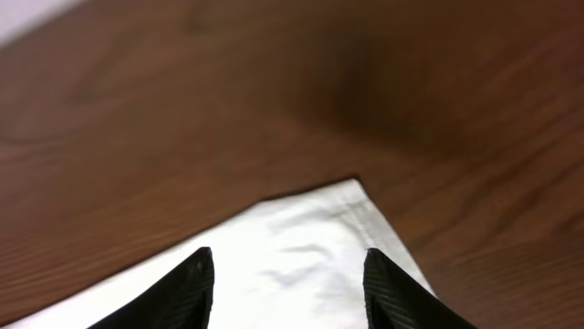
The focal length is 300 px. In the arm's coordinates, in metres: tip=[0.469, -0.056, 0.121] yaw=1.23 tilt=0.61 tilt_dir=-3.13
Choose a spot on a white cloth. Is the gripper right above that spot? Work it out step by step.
White cloth: pixel (293, 245)
Spot straight below the gripper: (331, 234)
Offset right in the picture ≈ -0.030 m
Offset up in the picture ≈ -0.009 m
Picture right, in the arm's axes = (cos(yaw), sin(yaw)) = (cos(1.23), sin(1.23)) = (0.334, 0.942)
Picture up, in the arm's axes = (-sin(yaw), cos(yaw)) = (-0.942, 0.334)
Move = offset right × picture right + offset up × picture up = -0.030 × (0.334, 0.942) + (-0.009) × (-0.942, 0.334) = (-0.002, -0.031) m
Target = tip + move = (0.469, -0.056) + (-0.002, -0.031) = (0.467, -0.087) m
Length of the move = √((-0.002)² + (-0.031)²) = 0.031 m
Lined up (within 0.02 m)? 0.031 ≥ 0.02, so no
